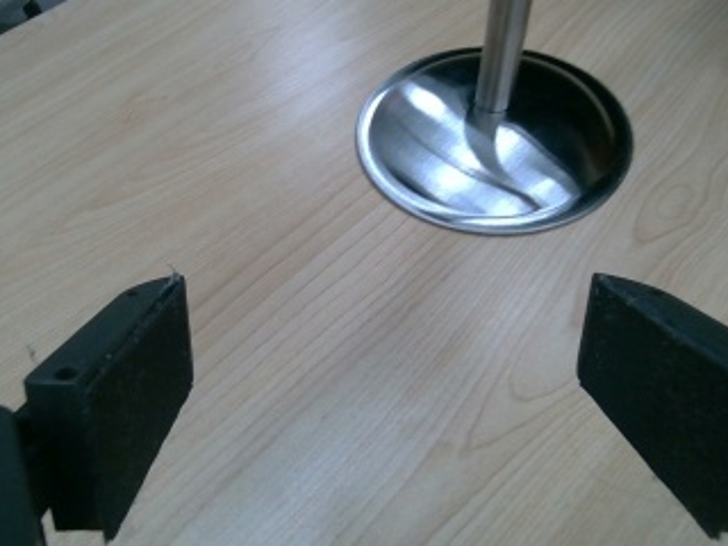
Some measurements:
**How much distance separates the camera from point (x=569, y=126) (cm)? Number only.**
27.0

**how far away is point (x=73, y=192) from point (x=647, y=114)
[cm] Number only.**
32.6

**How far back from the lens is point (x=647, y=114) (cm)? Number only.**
27.8

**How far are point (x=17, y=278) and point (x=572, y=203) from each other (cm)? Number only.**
28.4

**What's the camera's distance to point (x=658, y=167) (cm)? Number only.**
25.7

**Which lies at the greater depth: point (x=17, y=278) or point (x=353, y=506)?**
point (x=17, y=278)

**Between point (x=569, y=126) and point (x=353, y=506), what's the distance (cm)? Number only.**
21.8

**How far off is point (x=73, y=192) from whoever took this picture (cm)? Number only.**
27.5

